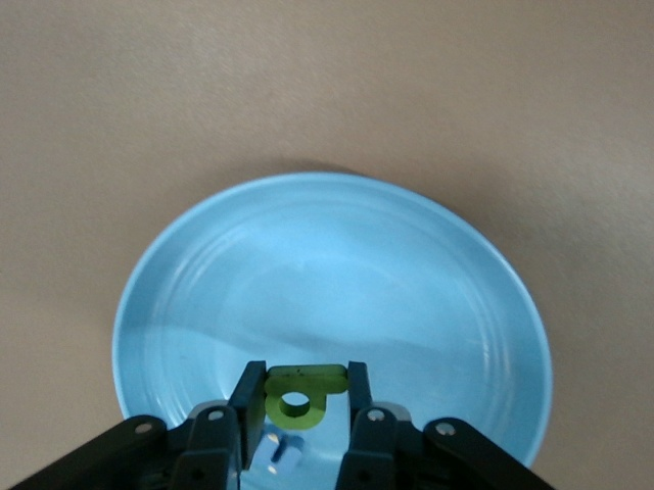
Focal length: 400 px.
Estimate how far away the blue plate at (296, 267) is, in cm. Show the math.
Real span ≈ 17.8 cm
Edge pixels: (127, 286), (544, 330)
Span in the image = sqrt((544 - 127)^2 + (330 - 286)^2) = 419 px
Distance from the camera = focal length * real span / span in the image = 400 * 17.8 / 419 = 17.0 cm
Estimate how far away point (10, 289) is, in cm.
21.1
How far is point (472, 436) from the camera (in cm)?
10.6
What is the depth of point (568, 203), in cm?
17.4
